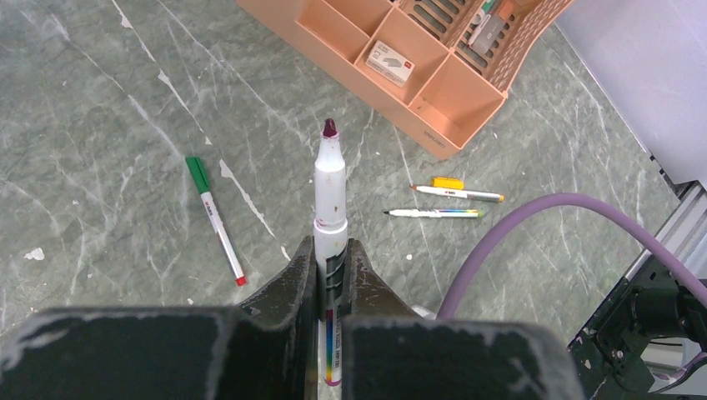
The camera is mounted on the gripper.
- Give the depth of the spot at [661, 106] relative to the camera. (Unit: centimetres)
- About 61 centimetres from the camera.
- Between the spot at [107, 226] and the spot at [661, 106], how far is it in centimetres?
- About 83 centimetres, straight-line.
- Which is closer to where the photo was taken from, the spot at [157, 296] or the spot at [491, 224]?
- The nearer one is the spot at [157, 296].
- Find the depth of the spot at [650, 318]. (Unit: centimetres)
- 48 centimetres, roughly.
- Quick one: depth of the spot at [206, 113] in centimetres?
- It's 39 centimetres away.
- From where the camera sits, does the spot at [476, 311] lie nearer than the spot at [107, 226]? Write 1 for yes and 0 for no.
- 0
